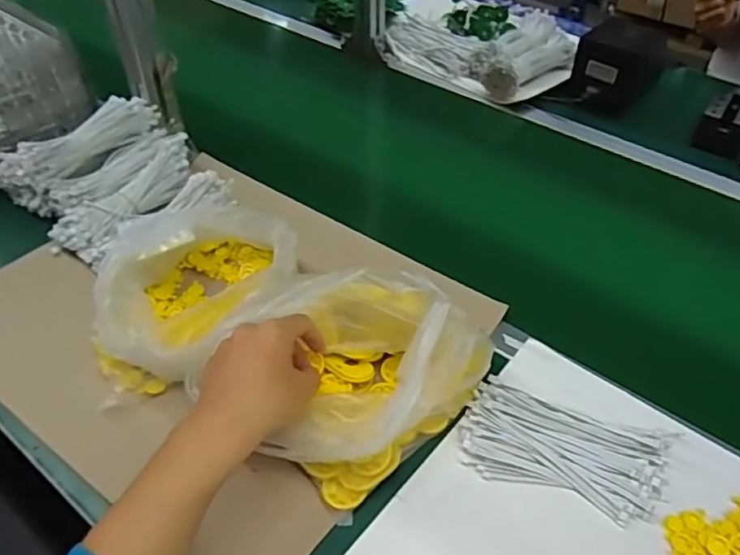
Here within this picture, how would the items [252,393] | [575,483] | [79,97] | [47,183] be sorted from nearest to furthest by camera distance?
[252,393] < [575,483] < [47,183] < [79,97]

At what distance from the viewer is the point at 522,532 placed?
479 millimetres

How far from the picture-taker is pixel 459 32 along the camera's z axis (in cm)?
116.5

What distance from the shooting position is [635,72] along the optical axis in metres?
0.923

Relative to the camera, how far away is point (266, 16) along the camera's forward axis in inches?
62.90

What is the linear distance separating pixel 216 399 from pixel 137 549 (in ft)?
0.346

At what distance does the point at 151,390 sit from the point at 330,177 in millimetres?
1269

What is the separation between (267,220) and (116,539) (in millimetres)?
337

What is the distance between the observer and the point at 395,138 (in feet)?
3.998

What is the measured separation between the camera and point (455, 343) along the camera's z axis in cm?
49.0

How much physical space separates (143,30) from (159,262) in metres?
0.327

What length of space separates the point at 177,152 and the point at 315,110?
98.5 cm

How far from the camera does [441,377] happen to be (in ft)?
1.618

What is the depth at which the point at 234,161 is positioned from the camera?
175.3 centimetres

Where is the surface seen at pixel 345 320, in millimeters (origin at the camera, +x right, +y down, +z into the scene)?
(-22, 40, 578)

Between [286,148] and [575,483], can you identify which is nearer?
[575,483]

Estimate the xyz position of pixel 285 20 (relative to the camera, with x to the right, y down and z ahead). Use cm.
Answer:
(-21.6, -66.6, 158.7)

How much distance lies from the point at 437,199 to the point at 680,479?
85.3 cm

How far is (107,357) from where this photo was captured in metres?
0.575

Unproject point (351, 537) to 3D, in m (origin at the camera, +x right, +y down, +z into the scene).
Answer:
(-0.014, 0.202, 0.478)

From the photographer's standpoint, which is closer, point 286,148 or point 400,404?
point 400,404

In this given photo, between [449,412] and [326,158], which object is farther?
[326,158]

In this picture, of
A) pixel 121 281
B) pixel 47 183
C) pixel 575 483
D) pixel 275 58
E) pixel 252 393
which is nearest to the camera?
pixel 252 393
